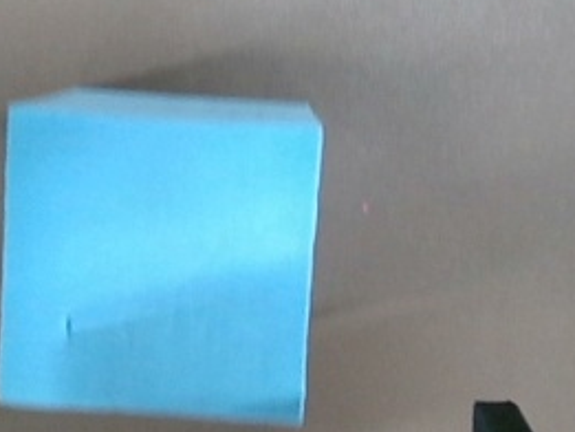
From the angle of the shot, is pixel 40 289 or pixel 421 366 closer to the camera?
pixel 40 289

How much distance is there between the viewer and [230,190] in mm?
172

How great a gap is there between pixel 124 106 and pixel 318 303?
80 millimetres

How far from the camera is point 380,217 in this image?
228 millimetres

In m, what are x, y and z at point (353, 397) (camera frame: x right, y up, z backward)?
(0.018, -0.048, -0.238)

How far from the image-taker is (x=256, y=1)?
0.215m

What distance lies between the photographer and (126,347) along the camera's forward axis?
177 millimetres

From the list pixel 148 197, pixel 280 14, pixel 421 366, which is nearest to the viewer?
pixel 148 197

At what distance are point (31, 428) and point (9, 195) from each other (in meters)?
0.092

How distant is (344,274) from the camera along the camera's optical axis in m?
0.231

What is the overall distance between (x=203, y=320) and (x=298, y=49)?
0.259 feet

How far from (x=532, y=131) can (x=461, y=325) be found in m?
0.055

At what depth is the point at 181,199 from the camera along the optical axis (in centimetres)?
17.2

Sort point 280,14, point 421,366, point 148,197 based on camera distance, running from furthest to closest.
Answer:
point 421,366
point 280,14
point 148,197

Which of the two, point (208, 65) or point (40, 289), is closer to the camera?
point (40, 289)

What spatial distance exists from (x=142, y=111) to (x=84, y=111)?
14mm

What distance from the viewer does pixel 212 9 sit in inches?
8.49

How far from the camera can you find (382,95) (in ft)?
0.727

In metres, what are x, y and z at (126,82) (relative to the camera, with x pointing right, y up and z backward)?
(-0.042, 0.035, -0.219)

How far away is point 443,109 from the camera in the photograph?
0.730 ft

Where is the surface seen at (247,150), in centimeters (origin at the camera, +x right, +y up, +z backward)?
(-0.8, 1.3, -17.1)

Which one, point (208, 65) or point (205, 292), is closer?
point (205, 292)
